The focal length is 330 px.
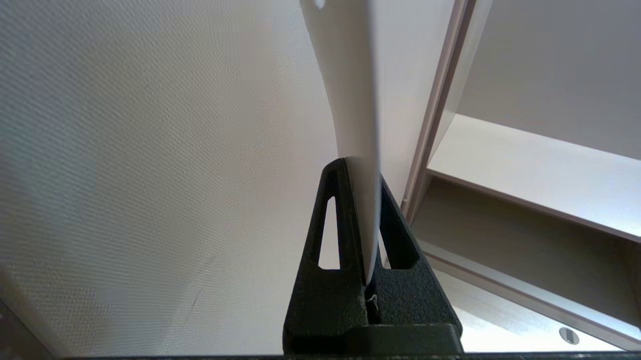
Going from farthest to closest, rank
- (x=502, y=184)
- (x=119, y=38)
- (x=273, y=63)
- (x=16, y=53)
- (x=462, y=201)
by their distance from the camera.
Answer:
(x=462, y=201), (x=502, y=184), (x=273, y=63), (x=119, y=38), (x=16, y=53)

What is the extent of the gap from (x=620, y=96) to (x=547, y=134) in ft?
0.701

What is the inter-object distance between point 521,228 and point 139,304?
138.7cm

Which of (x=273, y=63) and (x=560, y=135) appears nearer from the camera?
(x=273, y=63)

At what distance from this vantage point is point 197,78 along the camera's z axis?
135mm

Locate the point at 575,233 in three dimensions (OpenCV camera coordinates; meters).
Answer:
(0.983, 0.177, 1.218)

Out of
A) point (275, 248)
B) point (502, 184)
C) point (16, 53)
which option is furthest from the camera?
point (502, 184)

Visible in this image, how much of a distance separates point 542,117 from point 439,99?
54.6cm

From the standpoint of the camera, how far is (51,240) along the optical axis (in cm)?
10.6

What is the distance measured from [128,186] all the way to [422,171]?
94.5 cm

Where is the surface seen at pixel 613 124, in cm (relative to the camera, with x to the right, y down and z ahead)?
(97.3, -20.5, 104.9)

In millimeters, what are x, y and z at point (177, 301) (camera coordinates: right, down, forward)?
(-74, 61, 173)

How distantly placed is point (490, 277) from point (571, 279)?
27.5cm

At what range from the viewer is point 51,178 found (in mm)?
99

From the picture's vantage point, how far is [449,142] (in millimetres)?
1085

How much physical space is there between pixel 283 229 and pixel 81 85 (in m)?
0.183

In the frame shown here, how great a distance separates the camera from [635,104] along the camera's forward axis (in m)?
1.001

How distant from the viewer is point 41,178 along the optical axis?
9.7 cm

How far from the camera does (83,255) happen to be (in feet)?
0.387

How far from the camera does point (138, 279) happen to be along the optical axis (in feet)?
0.472

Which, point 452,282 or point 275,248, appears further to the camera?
point 452,282

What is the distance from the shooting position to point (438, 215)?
50.10 inches

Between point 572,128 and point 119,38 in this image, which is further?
point 572,128
